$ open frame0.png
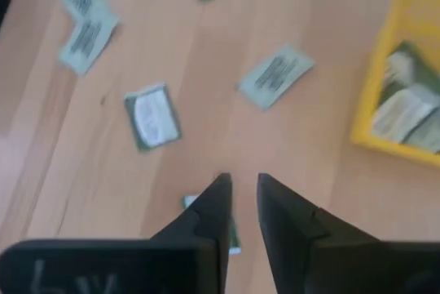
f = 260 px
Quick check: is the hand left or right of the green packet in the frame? right
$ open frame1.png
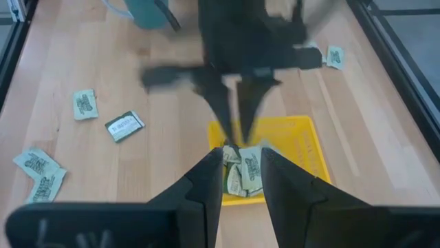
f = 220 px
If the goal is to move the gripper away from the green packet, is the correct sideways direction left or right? right
